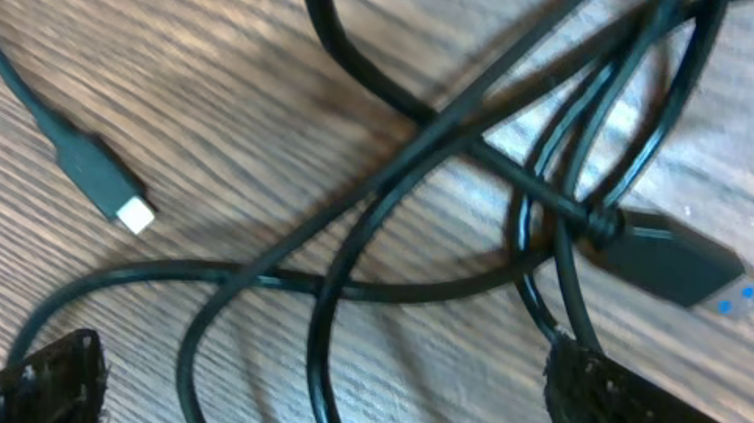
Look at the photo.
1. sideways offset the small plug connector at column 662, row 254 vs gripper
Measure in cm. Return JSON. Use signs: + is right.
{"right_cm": 7.7}
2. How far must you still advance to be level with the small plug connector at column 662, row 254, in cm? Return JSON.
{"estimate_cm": 2.8}
